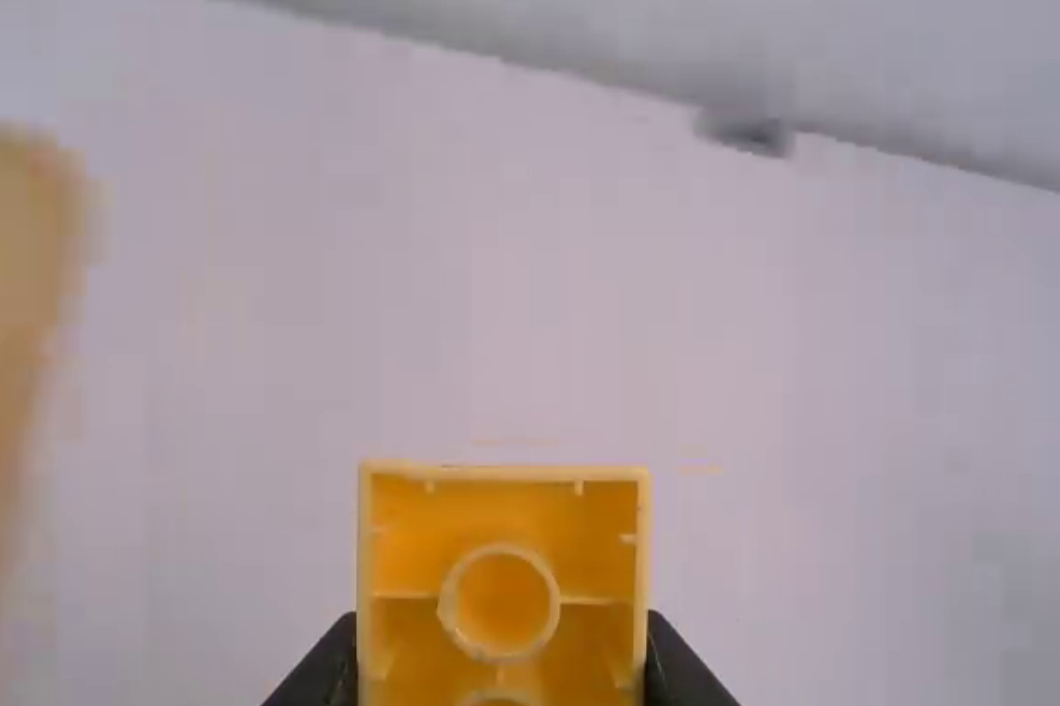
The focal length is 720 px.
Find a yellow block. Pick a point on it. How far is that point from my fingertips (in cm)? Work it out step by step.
Where the fingertips would meet: pixel (490, 653), depth ~ 9.5 cm
Yellow block: pixel (501, 632), depth ~ 7.5 cm
Forward = object depth - fingertip depth = 7.5 - 9.5 = -2.0 cm
Right of the fingertips ~ 0.1 cm
Down from the fingertips ~ -0.9 cm
Straight-line distance = sqrt(forward**2 + right**2 + down**2) = sqrt((-2.0)**2 + 0.1**2 + (-0.9)**2) = 2.2 cm
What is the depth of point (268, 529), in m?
0.266
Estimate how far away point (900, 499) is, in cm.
36.6
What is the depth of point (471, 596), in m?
0.076
